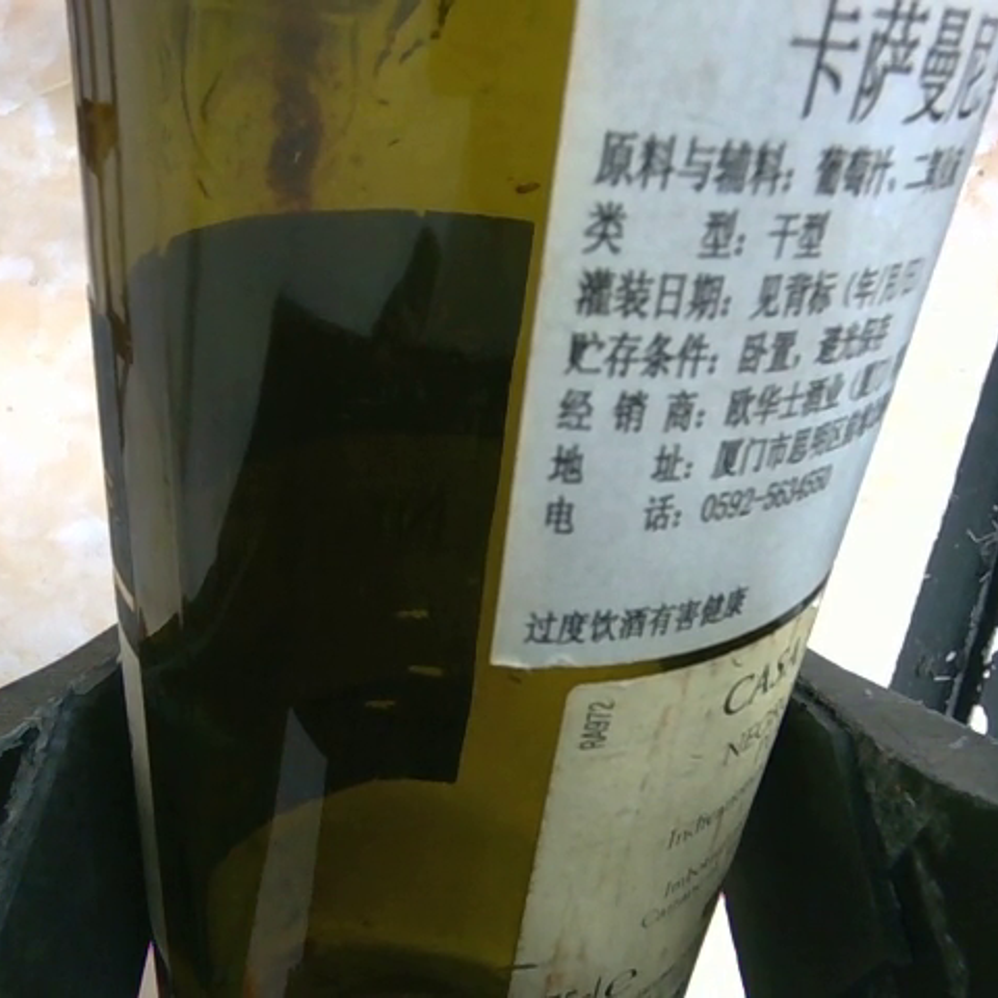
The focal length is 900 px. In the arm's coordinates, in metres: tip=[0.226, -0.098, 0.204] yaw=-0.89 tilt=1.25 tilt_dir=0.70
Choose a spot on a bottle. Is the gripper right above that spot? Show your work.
Bottle: at (514, 240)
Spot straight below the gripper: (441, 615)
Error right in the image ~ 0.010 m
Error up in the image ~ -0.002 m
Image right, in the arm's axes = (cos(yaw), sin(yaw)) = (cos(-0.89), sin(-0.89)) = (0.629, -0.777)
Image up, in the arm's axes = (-sin(yaw), cos(yaw)) = (0.777, 0.629)
Move = error right * image right + error up * image up = 0.010 * (0.629, -0.777) + (-0.002) * (0.777, 0.629) = (0.005, -0.009) m
New position = tip + move = (0.226, -0.098) + (0.005, -0.009) = (0.231, -0.107) m
Distance to move = sqrt(0.005**2 + (-0.009)**2) = 0.010 m
Lined up (within 0.02 m)? 0.010 < 0.02, so yes
